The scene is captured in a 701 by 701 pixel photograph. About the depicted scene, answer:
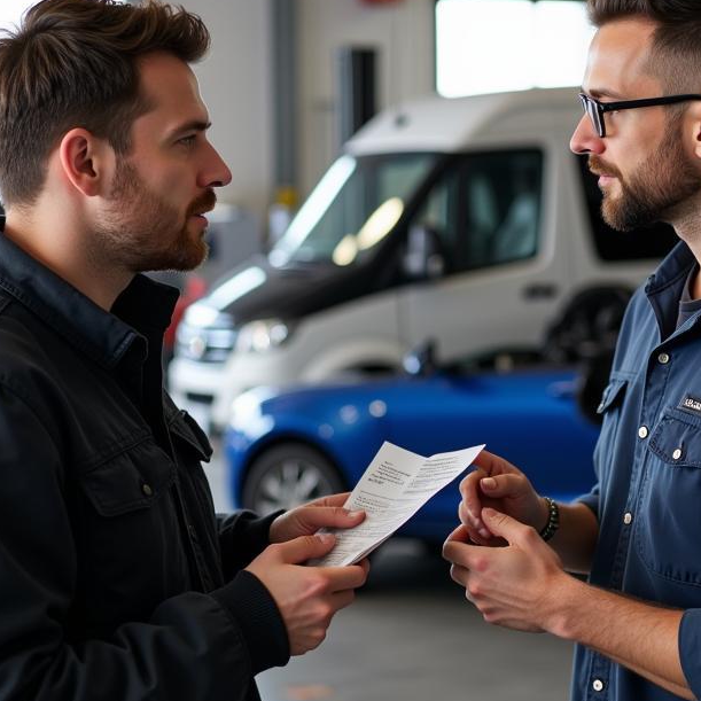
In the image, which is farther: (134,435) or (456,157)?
(456,157)

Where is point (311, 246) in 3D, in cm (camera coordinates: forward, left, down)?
(1037, 26, -68)

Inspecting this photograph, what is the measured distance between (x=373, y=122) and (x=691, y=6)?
940 cm

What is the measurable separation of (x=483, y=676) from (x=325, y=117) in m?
11.8

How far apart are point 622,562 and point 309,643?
500 mm

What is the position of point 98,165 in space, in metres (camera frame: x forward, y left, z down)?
(2.03, 0.32, -0.24)

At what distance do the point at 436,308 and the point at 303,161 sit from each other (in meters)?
7.50

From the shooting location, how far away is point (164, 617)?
191cm

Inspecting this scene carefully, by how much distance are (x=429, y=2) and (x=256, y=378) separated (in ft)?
30.4

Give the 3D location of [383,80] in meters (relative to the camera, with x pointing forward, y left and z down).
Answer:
(17.64, -0.37, -3.01)

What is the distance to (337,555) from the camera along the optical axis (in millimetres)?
2120

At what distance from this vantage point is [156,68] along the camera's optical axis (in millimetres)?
2063

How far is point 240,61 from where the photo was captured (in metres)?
16.8

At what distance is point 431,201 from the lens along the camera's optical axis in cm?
1000

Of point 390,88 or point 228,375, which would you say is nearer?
point 228,375

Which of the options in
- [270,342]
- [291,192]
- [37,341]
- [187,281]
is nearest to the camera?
[37,341]

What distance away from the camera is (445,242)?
10.0 meters

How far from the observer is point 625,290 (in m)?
9.92

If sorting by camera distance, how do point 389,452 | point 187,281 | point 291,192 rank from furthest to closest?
point 291,192 → point 187,281 → point 389,452

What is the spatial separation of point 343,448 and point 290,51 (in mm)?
10322

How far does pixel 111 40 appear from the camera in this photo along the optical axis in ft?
6.62

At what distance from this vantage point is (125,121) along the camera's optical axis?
2.04 metres

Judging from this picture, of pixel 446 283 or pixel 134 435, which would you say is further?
pixel 446 283
